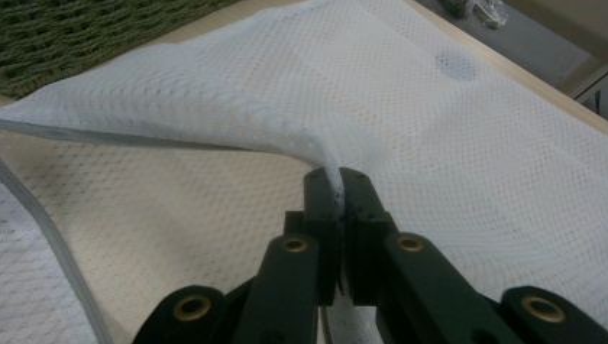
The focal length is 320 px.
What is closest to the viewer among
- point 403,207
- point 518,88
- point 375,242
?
point 375,242

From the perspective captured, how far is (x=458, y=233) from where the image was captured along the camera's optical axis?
23.0 cm

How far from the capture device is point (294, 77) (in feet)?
0.918

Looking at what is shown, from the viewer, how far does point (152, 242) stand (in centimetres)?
18.7

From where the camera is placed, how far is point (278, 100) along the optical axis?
0.260 m

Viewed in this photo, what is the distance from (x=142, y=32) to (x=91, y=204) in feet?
0.508

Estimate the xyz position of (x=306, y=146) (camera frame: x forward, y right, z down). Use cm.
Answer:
(11.2, 0.1, -0.9)

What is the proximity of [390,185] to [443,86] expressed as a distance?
14.6 centimetres

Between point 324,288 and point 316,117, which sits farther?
point 316,117

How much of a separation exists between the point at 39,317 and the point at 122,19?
0.695 ft

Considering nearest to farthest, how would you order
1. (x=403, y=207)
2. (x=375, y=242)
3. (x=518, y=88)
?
(x=375, y=242) → (x=403, y=207) → (x=518, y=88)

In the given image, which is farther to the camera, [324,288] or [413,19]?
[413,19]

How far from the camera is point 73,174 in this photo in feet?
0.641

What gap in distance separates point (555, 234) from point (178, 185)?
0.944 ft

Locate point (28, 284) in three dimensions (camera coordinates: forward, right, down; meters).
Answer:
(0.161, -0.141, 0.058)

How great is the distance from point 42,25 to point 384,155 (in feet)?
0.843

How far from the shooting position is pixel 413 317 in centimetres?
5.5

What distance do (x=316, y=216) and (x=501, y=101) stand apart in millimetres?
326

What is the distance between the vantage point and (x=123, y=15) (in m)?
0.244

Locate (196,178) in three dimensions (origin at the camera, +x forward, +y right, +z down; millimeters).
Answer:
(212, -73, 4)

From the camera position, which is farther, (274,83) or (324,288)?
(274,83)

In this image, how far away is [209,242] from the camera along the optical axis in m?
0.194

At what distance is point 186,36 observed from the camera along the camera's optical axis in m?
0.283
